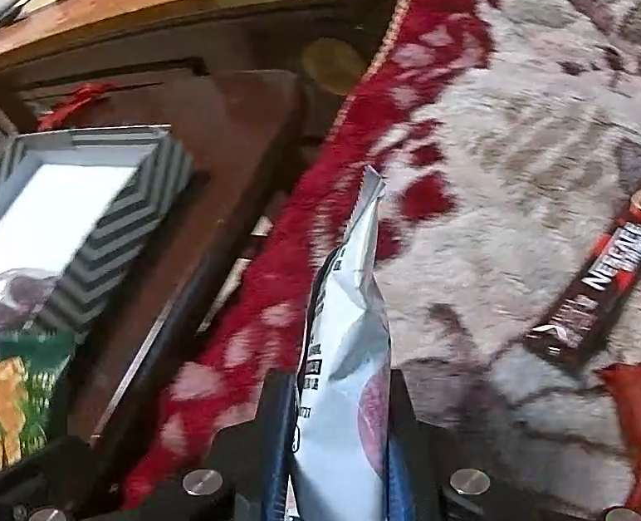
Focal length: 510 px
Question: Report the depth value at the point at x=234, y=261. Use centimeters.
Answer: Roughly 27.8cm.

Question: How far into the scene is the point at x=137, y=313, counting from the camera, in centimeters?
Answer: Roughly 25.8cm.

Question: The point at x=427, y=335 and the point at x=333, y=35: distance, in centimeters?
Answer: Roughly 39.9cm.

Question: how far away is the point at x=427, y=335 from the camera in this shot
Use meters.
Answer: Roughly 0.207m.

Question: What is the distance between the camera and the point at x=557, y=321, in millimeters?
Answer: Roughly 185mm.

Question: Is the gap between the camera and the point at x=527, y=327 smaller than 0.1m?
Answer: No.

